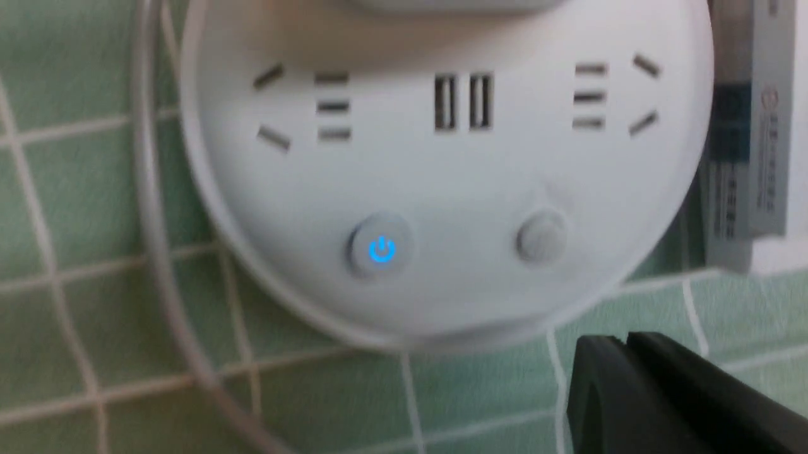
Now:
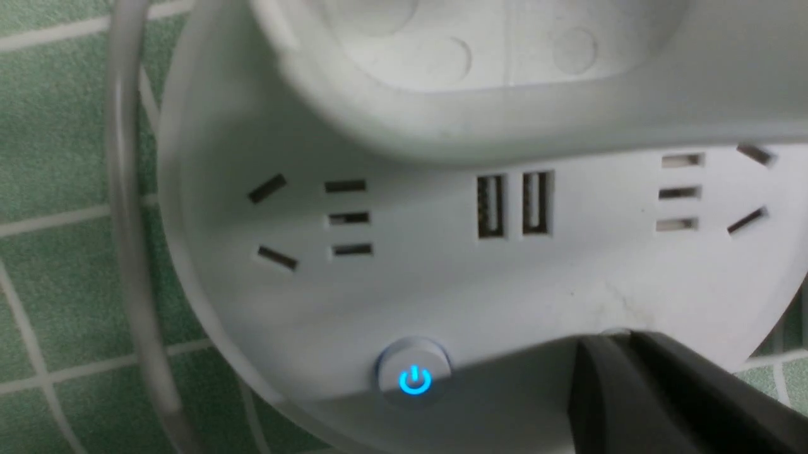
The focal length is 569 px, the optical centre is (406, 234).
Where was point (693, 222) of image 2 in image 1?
[601, 122]
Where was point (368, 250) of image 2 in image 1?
[348, 134]
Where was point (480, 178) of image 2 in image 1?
[437, 79]
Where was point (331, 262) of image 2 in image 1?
[317, 143]
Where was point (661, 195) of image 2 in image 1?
[576, 98]
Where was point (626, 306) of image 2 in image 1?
[552, 192]
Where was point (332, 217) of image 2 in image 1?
[319, 105]
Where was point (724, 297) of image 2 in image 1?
[628, 188]
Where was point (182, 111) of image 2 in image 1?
[205, 12]
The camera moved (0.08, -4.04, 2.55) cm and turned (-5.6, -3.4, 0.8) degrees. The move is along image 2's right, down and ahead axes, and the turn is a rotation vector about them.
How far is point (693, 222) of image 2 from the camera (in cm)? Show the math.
In image 1: (601, 122)
Lens distortion: small
With the camera's turn undone = (601, 122) rotated by (5.6, 3.4, -0.8) degrees = (643, 56)
Shift in y = 56 − 222 = -166 px
Pixels from centre = 56 − 234 = -178 px
Depth = (focal length × move down − pixels from centre × move ahead) ÷ shift = (569 × (-4.04) − (-178) × 2.55) ÷ (-166) = (-2298.76 − (-453.9)) ÷ (-166) = -1844.86 ÷ (-166) = 11.1 cm
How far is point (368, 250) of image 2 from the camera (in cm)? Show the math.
In image 1: (348, 134)
Lens distortion: small
With the camera's turn undone = (348, 134) rotated by (5.6, 3.4, -0.8) degrees = (379, 77)
Shift in y = 77 − 250 = -173 px
Pixels from centre = 77 − 234 = -157 px
Depth = (focal length × move down − pixels from centre × move ahead) ÷ shift = (569 × (-4.04) − (-157) × 2.55) ÷ (-173) = (-2298.76 − (-400.35)) ÷ (-173) = -1898.41 ÷ (-173) = 11.0 cm
